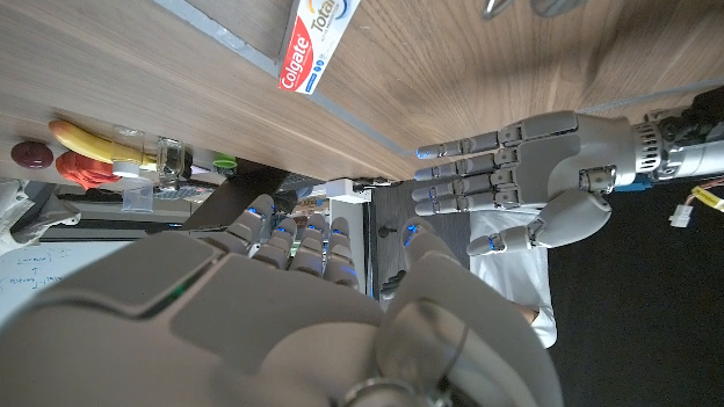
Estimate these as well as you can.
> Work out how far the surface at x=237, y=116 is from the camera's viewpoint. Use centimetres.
~34.9cm
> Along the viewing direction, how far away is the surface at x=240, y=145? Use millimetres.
~447mm
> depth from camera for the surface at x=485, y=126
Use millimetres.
~429mm
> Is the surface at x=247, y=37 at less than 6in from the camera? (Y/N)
N
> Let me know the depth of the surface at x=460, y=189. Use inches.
~12.0in
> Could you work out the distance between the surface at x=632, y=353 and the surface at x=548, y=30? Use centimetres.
~162.1cm
